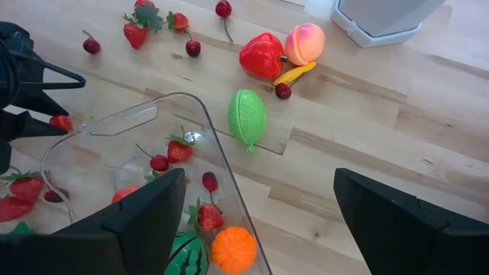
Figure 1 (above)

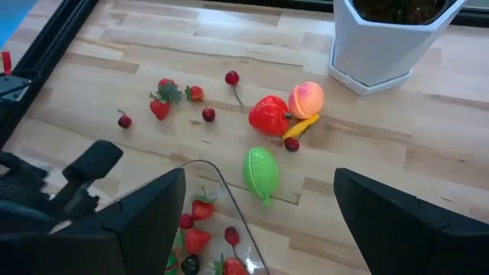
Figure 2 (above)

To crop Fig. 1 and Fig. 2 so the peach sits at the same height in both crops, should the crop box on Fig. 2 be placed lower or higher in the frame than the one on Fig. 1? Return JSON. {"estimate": "lower"}
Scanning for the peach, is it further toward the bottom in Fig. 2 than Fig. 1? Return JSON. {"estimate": "yes"}
